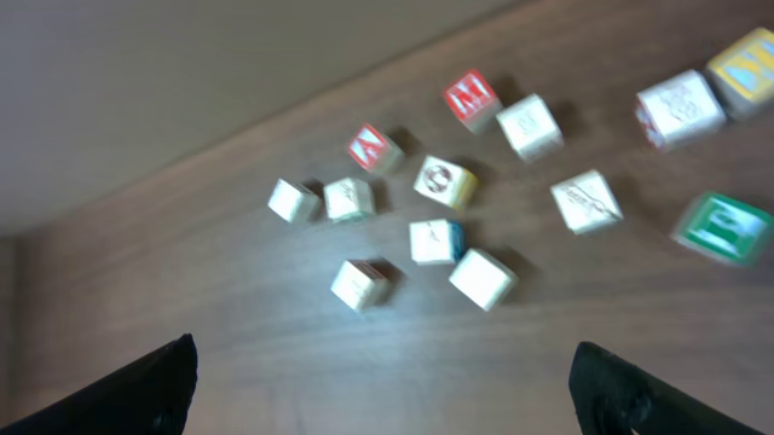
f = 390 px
From the camera's view, is it false that the whitish cube at [481, 278] is to the left of the gripper?
[a] no
[b] yes
[b]
Measuring in pixels up from the bottom edge of the photo, is the whitish cube at [481, 278] at a greater height than the red-faced cube at [474, 103]?
[a] no
[b] yes
[a]
If the gripper's lateral error is its position minus the whitish cube at [481, 278]'s, with rightward positive in the camera view, is that error negative or positive?
[a] positive
[b] negative
[b]
If a tool sits on the left side of the red-faced cube at [474, 103] in the camera's view and pushes it sideways, will the red-faced cube at [474, 103] move away from the gripper?
[a] no
[b] yes
[b]
